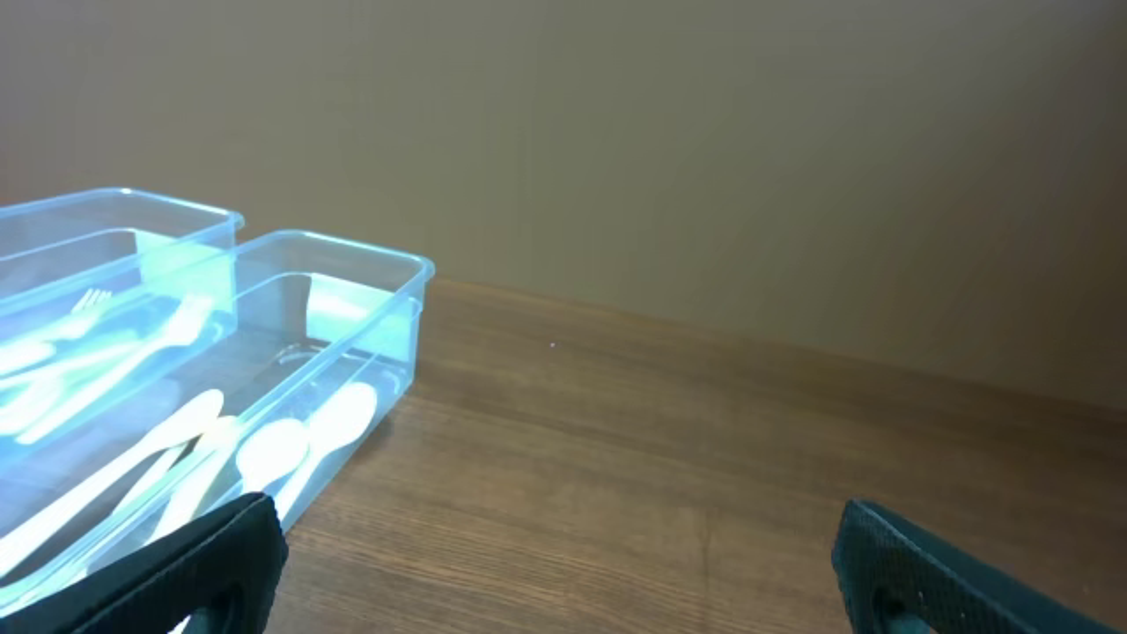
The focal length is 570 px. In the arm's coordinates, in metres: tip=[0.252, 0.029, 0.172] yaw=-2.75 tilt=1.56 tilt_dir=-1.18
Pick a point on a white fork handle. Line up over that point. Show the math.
White fork handle: at (44, 518)
Spot straight below the gripper: below the image
Error right in the image ≈ -0.230 m
Error up in the image ≈ 0.138 m
Image right, in the arm's axes = (cos(yaw), sin(yaw)) = (cos(-2.75), sin(-2.75)) = (-0.924, -0.382)
Image up, in the arm's axes = (-sin(yaw), cos(yaw)) = (0.382, -0.924)
Move = error right × image right + error up × image up = -0.230 × (-0.924, -0.382) + 0.138 × (0.382, -0.924) = (0.265, -0.040) m
New position = tip + move = (0.252, 0.029) + (0.265, -0.040) = (0.517, -0.011) m
Distance to move = √(0.265² + (-0.040)²) = 0.268 m
Lined up already (within 0.02 m)? 0.268 ≥ 0.02, so no
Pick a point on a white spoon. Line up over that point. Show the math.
White spoon: at (338, 423)
Spot straight below the gripper: below the image
Error right in the image ≈ -0.120 m
Error up in the image ≈ 0.236 m
Image right, in the arm's axes = (cos(yaw), sin(yaw)) = (cos(-2.75), sin(-2.75)) = (-0.924, -0.382)
Image up, in the arm's axes = (-sin(yaw), cos(yaw)) = (0.382, -0.924)
Move = error right × image right + error up × image up = -0.120 × (-0.924, -0.382) + 0.236 × (0.382, -0.924) = (0.201, -0.172) m
New position = tip + move = (0.252, 0.029) + (0.201, -0.172) = (0.453, -0.143) m
Distance to move = √(0.201² + (-0.172)²) = 0.265 m
Lined up already (within 0.02 m)? 0.265 ≥ 0.02, so no
